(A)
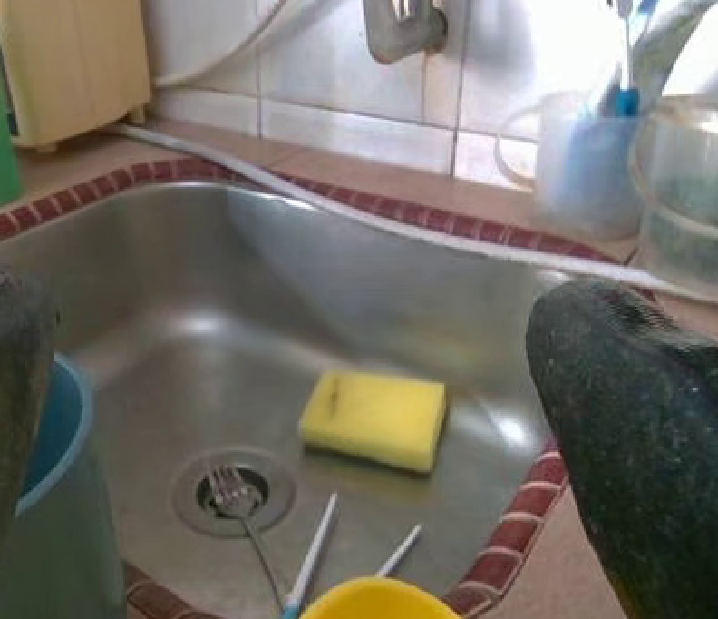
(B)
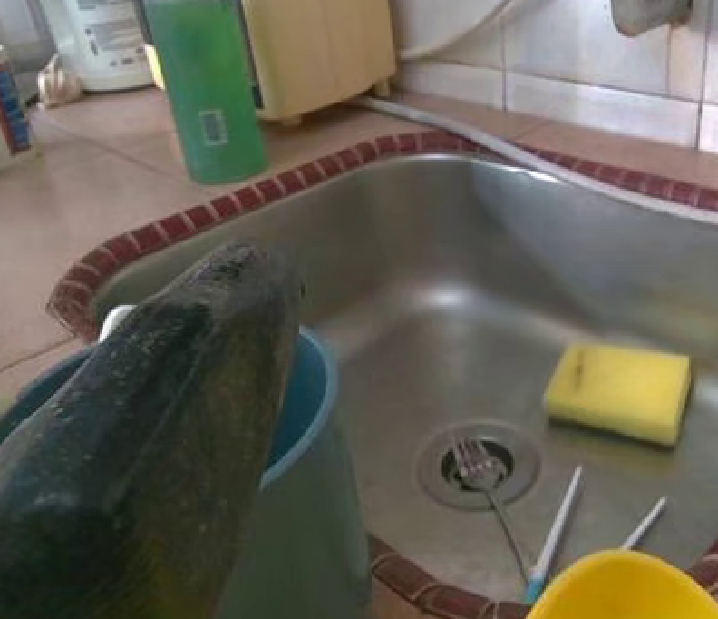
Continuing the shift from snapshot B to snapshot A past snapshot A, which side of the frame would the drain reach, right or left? left
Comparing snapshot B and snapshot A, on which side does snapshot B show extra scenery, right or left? left
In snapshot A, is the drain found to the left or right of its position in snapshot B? left
